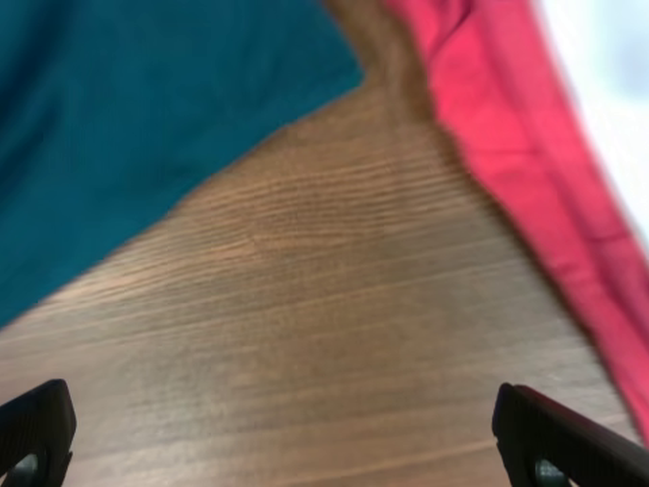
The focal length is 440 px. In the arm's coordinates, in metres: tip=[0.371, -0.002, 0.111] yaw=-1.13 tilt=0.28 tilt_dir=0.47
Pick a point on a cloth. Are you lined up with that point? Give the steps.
Cloth: pixel (61, 108)
Spot straight below the gripper: (296, 278)
Error right in the picture ≈ -0.111 m
Error up in the picture ≈ 0.080 m
Picture right, in the arm's axes = (cos(yaw), sin(yaw)) = (cos(-1.13), sin(-1.13)) = (0.427, -0.904)
Picture up, in the arm's axes = (-sin(yaw), cos(yaw)) = (0.904, 0.427)
Move = error right · picture right + error up · picture up = -0.111 · (0.427, -0.904) + 0.080 · (0.904, 0.427) = (0.025, 0.135) m
Goal = tip + move = (0.371, -0.002) + (0.025, 0.135) = (0.396, 0.133) m
Distance to move = √(0.025² + 0.135²) = 0.137 m
Lined up (within 0.02 m)? 0.137 ≥ 0.02, so no
